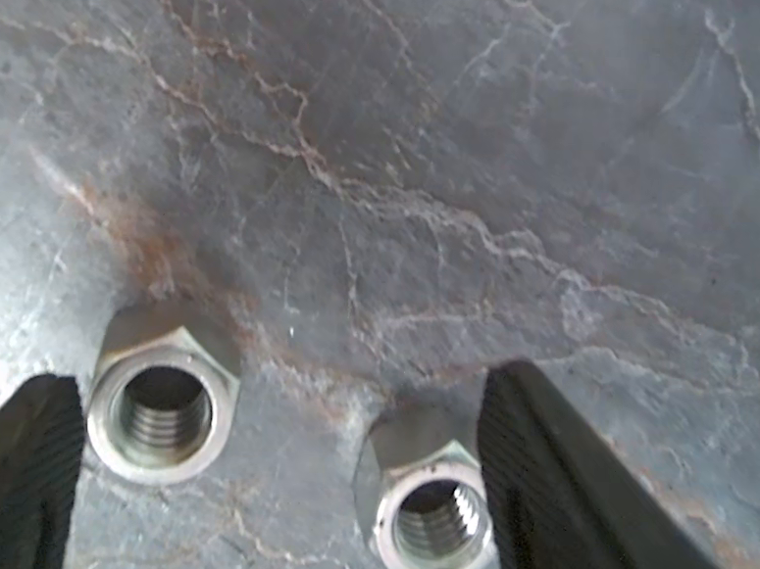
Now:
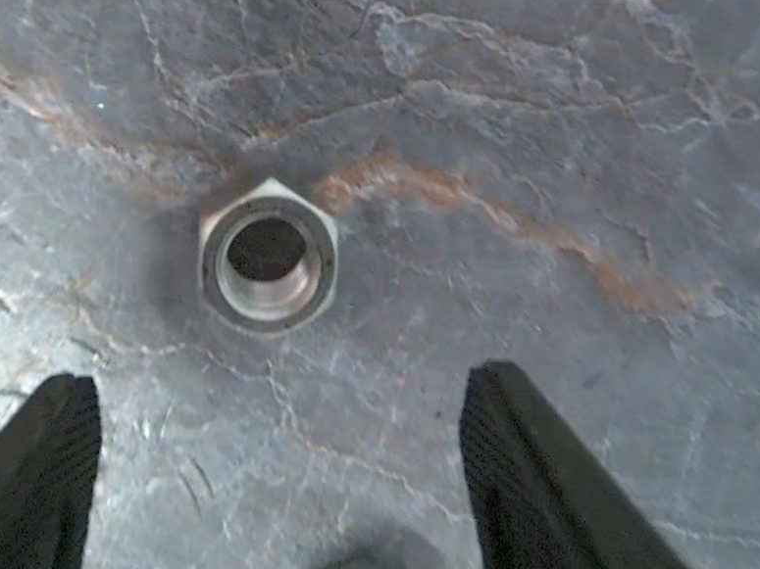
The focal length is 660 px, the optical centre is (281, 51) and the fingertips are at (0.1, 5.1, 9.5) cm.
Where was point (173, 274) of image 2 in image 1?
[327, 491]
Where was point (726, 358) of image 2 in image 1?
out of view
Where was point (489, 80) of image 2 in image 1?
[656, 355]
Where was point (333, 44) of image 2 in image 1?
[519, 302]
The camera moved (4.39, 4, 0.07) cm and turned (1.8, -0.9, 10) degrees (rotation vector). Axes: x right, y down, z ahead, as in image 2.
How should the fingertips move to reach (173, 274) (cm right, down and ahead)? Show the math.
In image 1: (327, 491)
Lens distortion: small
Without the rotation = (327, 491) rotated by (-1.8, 0.9, -10) degrees = (418, 506)
Disparity in x = 418 - 173 = 245 px
Pixels from centre = 418 - 281 = 137 px
Depth = (focal length * move right - pixels from centre * move ahead) / disparity = (660 * 4.39 - 137 * 0.07) / 245 = (2897.4 - 9.59) / 245 = 2887.81 / 245 = 11.8 cm
Right of the camera ~ -1.9 cm
Down from the camera ~ 3.7 cm
Offset = (right, down, depth) - fingertips = (-1.9, 3.7, 11.8) - (0.1, 5.1, 9.5) = (-2.0, -1.4, 2.3) cm
Between the fingers? no
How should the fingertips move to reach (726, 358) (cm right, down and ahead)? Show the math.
In image 1: out of view, so can't triangulate
Depth ~ 13.4 cm
Right of the camera ~ 9.1 cm
Down from the camera ~ 5.8 cm
Offset = (right, down, depth) - fingertips = (9.1, 5.8, 13.4) - (0.1, 5.1, 9.5) = (9.0, 0.7, 3.9) cm
Between the fingers? no
